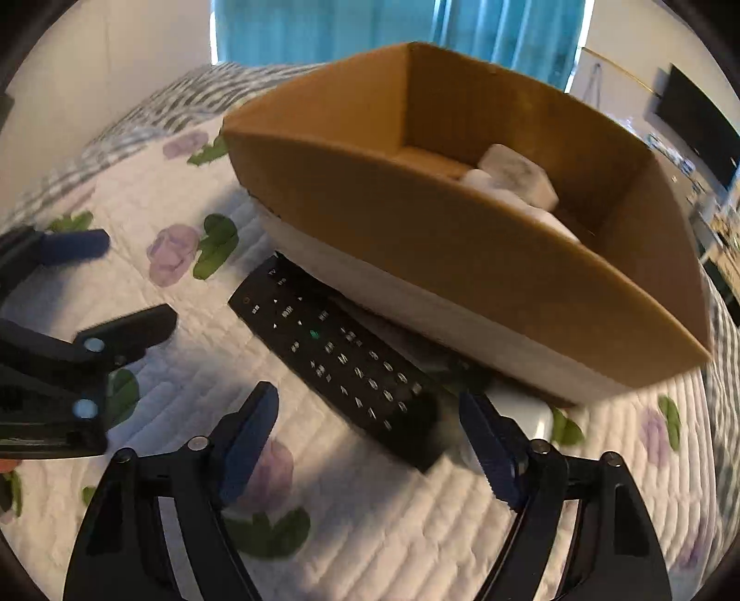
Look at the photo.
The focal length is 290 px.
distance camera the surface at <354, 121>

16.3 centimetres.

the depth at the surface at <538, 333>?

9.3 centimetres.

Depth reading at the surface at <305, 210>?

10.4 centimetres.

